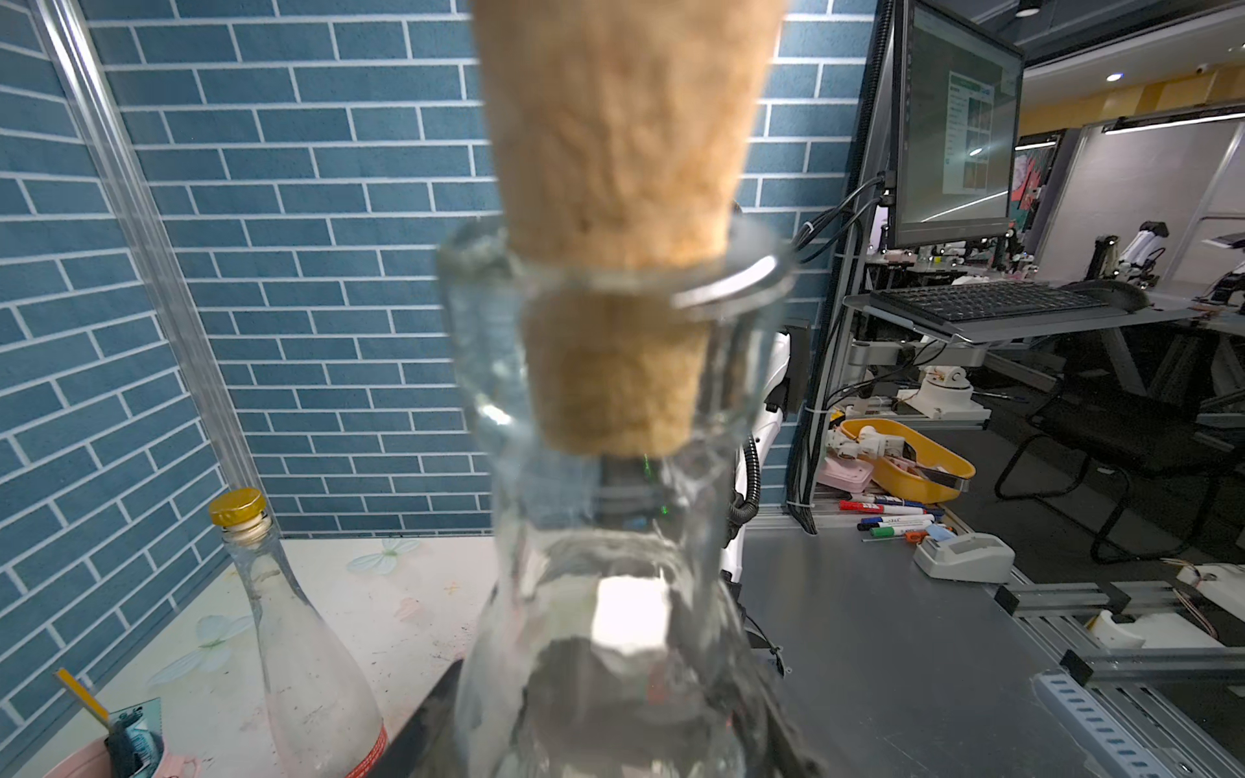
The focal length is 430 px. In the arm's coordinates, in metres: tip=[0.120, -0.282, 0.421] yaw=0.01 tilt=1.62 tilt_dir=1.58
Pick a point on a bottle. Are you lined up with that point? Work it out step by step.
Bottle: at (331, 736)
Where the gripper would land if lowered straight down: below the image
Gap right in the image ≈ -0.233 m
Gap up in the image ≈ 0.161 m
Image right, in the arm's axes = (cos(yaw), sin(yaw)) = (cos(0.01), sin(0.01)) = (1.000, 0.010)
Image up, in the arm's axes = (-sin(yaw), cos(yaw)) = (-0.010, 1.000)
Move = gap right × image right + gap up × image up = -0.233 × (1.000, 0.010) + 0.161 × (-0.010, 1.000) = (-0.235, 0.159) m
Target = tip + move = (0.120, -0.282) + (-0.235, 0.159) = (-0.115, -0.123) m
Length of the move = √((-0.235)² + 0.159²) = 0.284 m
Lined up (within 0.02 m)? 0.284 ≥ 0.02, so no
